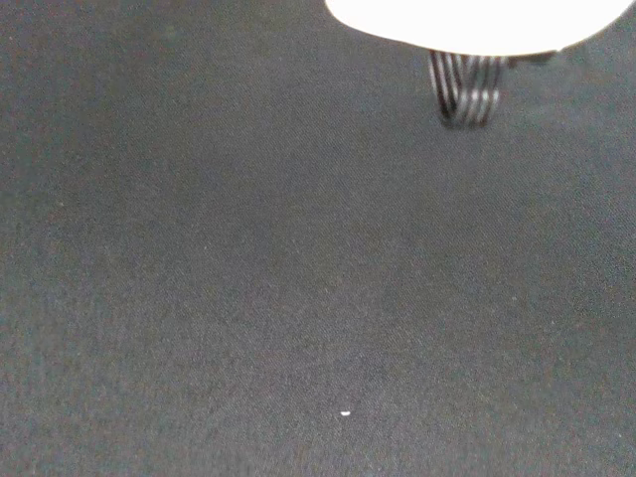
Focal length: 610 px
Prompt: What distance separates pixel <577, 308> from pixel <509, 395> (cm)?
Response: 3.8 cm.

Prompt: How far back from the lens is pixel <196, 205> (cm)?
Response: 21.9 cm.

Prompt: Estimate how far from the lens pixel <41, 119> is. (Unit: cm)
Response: 22.3 cm.

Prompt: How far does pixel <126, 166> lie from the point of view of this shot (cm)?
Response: 22.1 cm.

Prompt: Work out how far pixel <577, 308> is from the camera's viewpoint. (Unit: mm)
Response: 209 mm.

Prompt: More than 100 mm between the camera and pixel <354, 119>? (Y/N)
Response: Y.

